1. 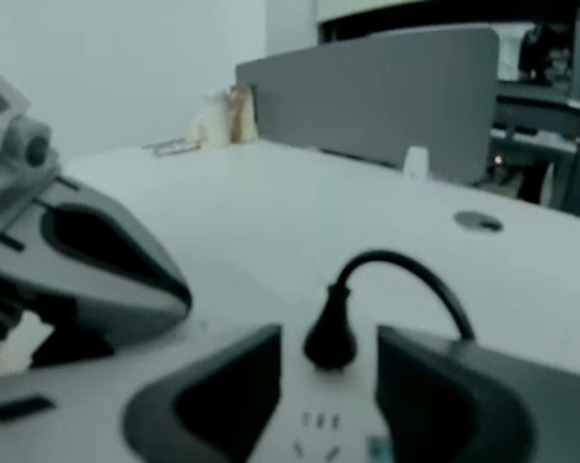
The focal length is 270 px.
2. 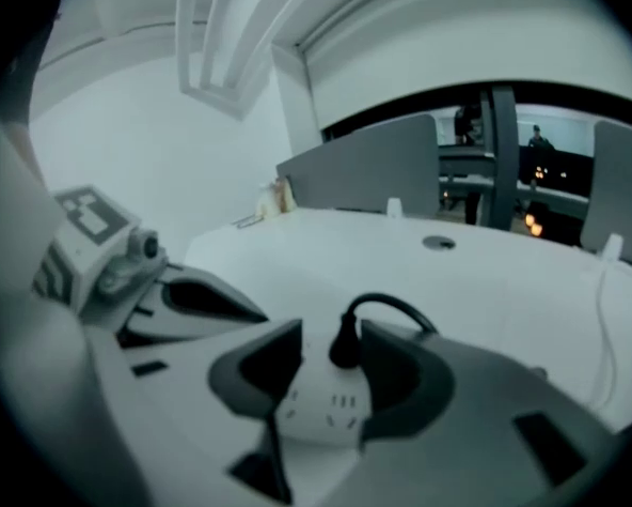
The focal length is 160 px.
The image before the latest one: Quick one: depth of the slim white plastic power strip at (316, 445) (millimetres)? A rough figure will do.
About 115 millimetres.
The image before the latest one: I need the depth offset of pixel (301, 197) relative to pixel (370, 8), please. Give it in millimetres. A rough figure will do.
About -239 millimetres.
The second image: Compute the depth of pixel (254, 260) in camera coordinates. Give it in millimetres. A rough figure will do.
About 388 millimetres.
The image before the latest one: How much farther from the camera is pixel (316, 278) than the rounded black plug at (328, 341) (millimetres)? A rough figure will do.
About 108 millimetres.
